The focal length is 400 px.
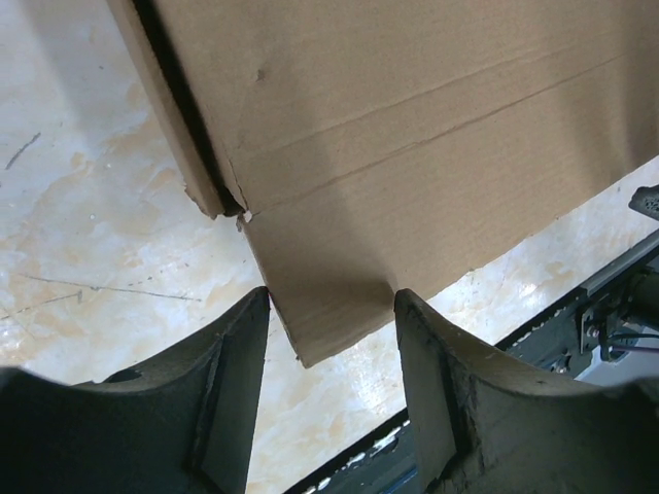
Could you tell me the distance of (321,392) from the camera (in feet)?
0.95

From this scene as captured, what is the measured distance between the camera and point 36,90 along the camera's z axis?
16.0 centimetres

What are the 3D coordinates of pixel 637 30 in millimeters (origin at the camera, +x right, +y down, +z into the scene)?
(145, -104, 190)

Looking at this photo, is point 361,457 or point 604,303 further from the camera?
point 604,303

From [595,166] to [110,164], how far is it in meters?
0.23

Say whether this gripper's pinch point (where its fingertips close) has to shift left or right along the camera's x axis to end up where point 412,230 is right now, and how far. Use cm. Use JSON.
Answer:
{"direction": "right", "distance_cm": 2.8}

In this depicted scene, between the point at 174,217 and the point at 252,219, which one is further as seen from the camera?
the point at 174,217

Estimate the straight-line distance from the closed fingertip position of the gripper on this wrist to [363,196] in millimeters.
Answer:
40

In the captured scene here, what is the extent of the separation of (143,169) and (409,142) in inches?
4.90

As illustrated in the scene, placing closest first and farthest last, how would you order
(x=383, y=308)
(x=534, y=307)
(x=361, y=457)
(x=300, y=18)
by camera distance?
1. (x=300, y=18)
2. (x=383, y=308)
3. (x=361, y=457)
4. (x=534, y=307)

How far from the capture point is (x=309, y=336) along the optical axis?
0.458 feet

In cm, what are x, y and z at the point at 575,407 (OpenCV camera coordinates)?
(2.6, 1.8, 4.4)

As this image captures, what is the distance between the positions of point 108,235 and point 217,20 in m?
0.12

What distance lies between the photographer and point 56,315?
0.19 meters

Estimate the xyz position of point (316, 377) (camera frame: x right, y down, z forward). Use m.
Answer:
(-0.013, 0.091, 0.281)

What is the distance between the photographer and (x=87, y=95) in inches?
6.61

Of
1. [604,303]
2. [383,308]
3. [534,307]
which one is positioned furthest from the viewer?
[604,303]

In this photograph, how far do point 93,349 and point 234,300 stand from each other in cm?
7.4

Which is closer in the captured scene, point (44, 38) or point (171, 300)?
point (44, 38)

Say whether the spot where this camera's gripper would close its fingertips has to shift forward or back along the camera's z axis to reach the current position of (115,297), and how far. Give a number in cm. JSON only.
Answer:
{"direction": "forward", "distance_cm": 5.0}

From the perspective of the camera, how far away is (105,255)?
19.1 cm

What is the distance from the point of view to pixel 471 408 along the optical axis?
0.07 metres

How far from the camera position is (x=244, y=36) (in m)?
0.11

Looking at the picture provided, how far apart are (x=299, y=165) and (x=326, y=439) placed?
0.822ft

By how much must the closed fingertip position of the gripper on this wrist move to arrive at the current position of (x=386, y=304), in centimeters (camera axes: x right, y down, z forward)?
(1.8, 0.2, 0.0)

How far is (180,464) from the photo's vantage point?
0.219 ft

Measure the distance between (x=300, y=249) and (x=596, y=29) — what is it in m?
0.17
